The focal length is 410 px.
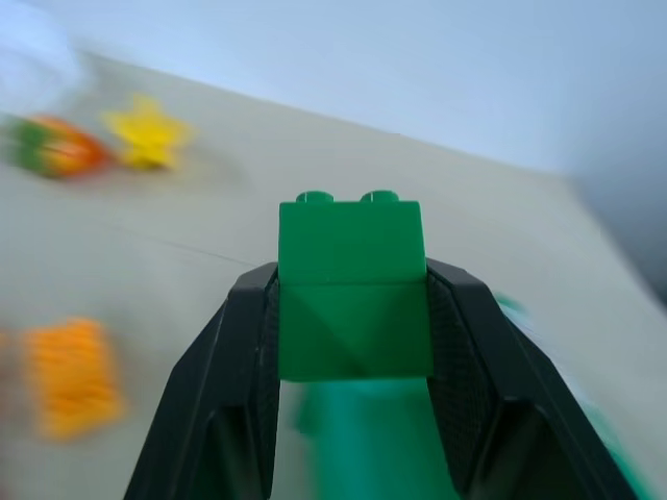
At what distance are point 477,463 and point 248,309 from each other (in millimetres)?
45

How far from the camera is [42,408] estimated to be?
19.8cm

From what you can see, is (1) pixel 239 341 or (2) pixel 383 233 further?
(2) pixel 383 233

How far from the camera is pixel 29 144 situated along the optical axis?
1.090 feet

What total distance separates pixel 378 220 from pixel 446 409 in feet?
0.135

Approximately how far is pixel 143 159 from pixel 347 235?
0.343 meters

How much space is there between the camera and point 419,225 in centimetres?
9.2

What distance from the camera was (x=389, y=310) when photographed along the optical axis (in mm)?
87

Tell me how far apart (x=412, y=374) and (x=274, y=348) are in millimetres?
29

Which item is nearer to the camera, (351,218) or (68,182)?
(351,218)

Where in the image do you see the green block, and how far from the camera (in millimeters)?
(353,290), 88 millimeters

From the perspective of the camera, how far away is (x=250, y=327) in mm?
68

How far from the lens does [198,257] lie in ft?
1.068

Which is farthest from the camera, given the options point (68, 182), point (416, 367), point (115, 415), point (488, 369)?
point (68, 182)

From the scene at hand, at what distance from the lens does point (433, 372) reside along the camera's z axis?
0.084m

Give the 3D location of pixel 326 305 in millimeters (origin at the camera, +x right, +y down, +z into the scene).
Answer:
(0, 12, 87)

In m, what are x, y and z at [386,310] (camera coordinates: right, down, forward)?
(0.012, 0.013, 0.087)

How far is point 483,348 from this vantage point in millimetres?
63
